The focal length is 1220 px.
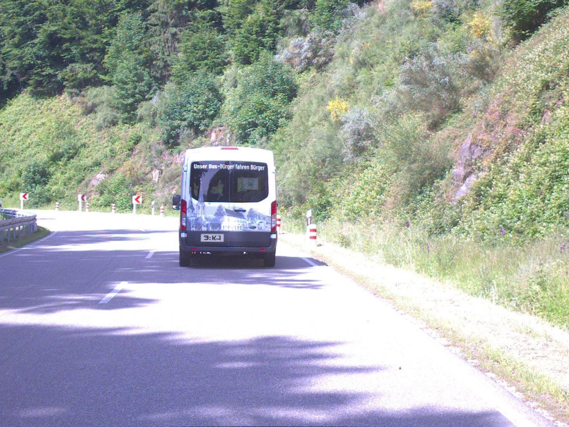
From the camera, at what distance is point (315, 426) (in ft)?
26.2

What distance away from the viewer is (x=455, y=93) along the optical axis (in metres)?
38.0

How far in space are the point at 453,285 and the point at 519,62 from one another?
21102 millimetres

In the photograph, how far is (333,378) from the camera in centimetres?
1004

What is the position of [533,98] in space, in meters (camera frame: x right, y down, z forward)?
(6.12, -2.80, 30.08)

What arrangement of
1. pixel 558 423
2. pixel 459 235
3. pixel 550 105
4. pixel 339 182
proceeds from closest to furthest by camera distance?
pixel 558 423, pixel 459 235, pixel 550 105, pixel 339 182

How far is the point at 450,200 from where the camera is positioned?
32848mm

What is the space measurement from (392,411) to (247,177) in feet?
50.8

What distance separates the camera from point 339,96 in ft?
246

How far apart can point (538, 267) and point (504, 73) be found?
20732 millimetres

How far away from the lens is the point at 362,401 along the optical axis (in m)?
8.96

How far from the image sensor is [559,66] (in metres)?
30.0

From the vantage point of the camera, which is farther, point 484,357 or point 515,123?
point 515,123

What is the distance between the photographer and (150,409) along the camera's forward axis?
859cm

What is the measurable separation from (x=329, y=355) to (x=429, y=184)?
2290 cm

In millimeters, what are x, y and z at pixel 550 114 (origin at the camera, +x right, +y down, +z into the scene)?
(6271, -2325, 28877)

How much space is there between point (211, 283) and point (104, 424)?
12.4 metres

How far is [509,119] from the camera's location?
31106 mm

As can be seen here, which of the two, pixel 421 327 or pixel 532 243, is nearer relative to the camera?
pixel 421 327

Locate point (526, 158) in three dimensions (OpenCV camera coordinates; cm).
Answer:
(550, -124, 2780)

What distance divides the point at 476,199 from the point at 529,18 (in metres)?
13.2

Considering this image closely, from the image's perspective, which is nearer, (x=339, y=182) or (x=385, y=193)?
(x=385, y=193)

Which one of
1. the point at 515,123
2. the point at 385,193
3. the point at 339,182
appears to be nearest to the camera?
the point at 515,123
